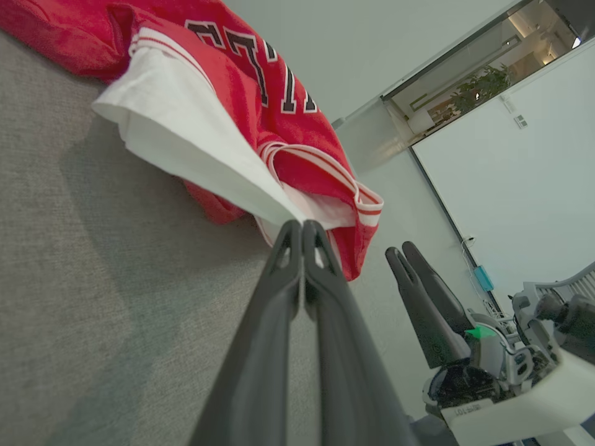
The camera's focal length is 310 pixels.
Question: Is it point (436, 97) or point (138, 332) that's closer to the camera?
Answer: point (138, 332)

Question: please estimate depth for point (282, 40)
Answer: 0.79m

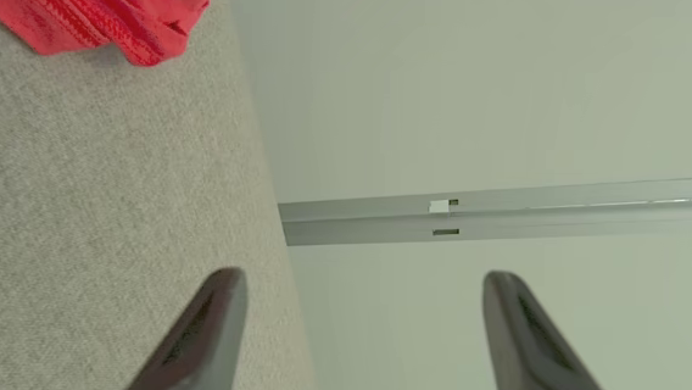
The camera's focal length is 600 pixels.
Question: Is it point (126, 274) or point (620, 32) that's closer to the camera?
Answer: point (126, 274)

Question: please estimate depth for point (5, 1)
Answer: 0.17m

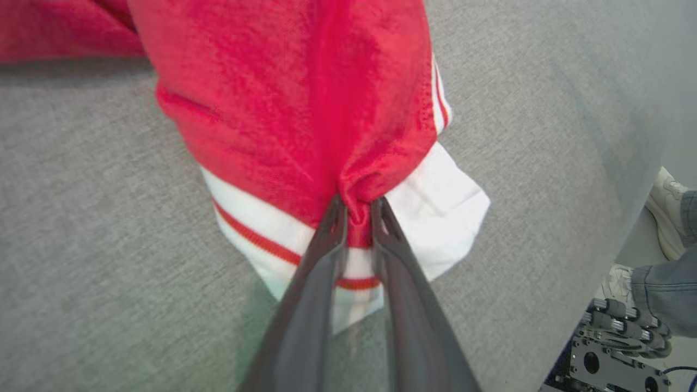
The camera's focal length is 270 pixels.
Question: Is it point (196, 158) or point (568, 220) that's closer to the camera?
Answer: point (196, 158)

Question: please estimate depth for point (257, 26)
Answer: 0.09m

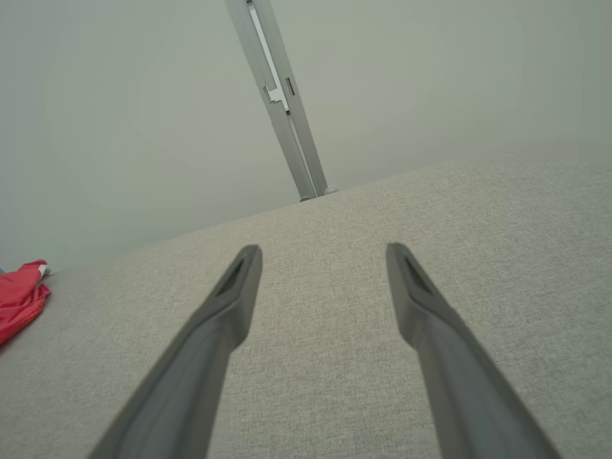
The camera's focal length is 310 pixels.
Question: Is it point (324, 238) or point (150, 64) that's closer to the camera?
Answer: point (324, 238)

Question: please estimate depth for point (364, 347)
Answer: 0.23m

